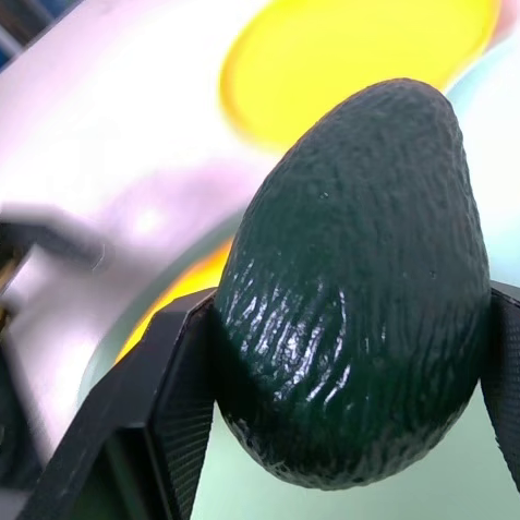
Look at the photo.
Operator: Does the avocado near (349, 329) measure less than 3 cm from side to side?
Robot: no
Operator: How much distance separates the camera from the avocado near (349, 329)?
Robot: 6.9 cm or so.
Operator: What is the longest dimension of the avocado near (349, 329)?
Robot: About 7.8 cm.
